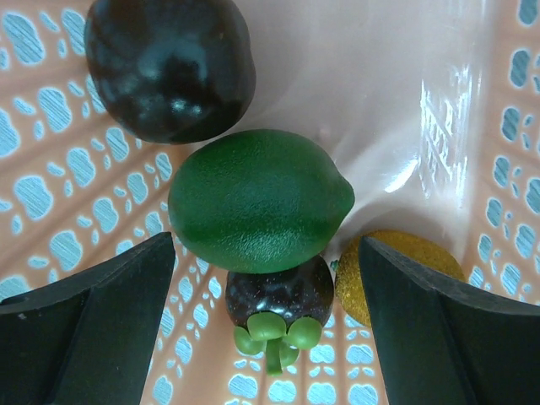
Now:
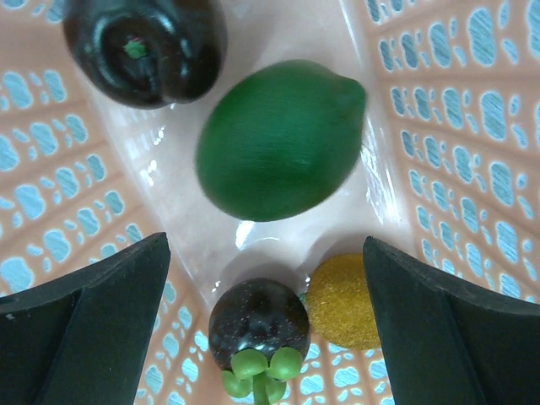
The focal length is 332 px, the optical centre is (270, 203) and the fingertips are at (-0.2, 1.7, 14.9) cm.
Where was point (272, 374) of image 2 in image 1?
[289, 340]
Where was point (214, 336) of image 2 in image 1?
[232, 289]
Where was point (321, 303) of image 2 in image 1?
[352, 278]
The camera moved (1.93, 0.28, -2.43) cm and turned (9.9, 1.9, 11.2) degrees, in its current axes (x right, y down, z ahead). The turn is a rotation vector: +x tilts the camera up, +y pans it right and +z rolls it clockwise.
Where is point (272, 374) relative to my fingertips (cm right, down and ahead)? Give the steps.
Match in image 1: (289, 340)
Lens distortion: small
Corrected for the turn = (289, 340) rotated by (-9.9, -1.9, -11.2) degrees = (314, 406)
Disparity in x = 314 - 272 = 42 px
Pixels from centre = 314 - 270 = 44 px
Depth = (focal length * move right - pixels from centre * move ahead) / disparity = (332 * 1.93 - 44 * (-2.43)) / 42 = (640.76 - (-106.92)) / 42 = 747.68 / 42 = 17.8 cm
Right of the camera = (x - centre x) * depth / focal length = (272 - 270) * 17.8 / 332 = 0.1 cm
Down from the camera = (y - centre y) * depth / focal length = (374 - 203) * 17.8 / 332 = 9.2 cm
From the fingertips = (right, down, depth) - fingertips = (0.1, 9.2, 17.8) - (-0.2, 1.7, 14.9) = (0.3, 7.5, 2.9) cm
If I closed now, would that point be between the fingertips? no
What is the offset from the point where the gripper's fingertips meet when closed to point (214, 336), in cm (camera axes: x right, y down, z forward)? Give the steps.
Match in image 1: (232, 289)
Lens distortion: small
Corrected for the turn = (232, 289) rotated by (-9.9, -1.9, -11.2) degrees = (243, 361)
Disparity in x = 243 - 214 = 29 px
Pixels from centre = 243 - 270 = -27 px
Depth = (focal length * move right - pixels from centre * move ahead) / disparity = (332 * 1.93 - (-27) * (-2.43)) / 29 = (640.76 - 65.61) / 29 = 575.15 / 29 = 19.8 cm
Right of the camera = (x - centre x) * depth / focal length = (214 - 270) * 19.8 / 332 = -3.3 cm
Down from the camera = (y - centre y) * depth / focal length = (336 - 203) * 19.8 / 332 = 7.9 cm
From the fingertips = (right, down, depth) - fingertips = (-3.3, 7.9, 19.8) - (-0.2, 1.7, 14.9) = (-3.1, 6.2, 4.9) cm
If I closed now, would that point be between the fingertips? no
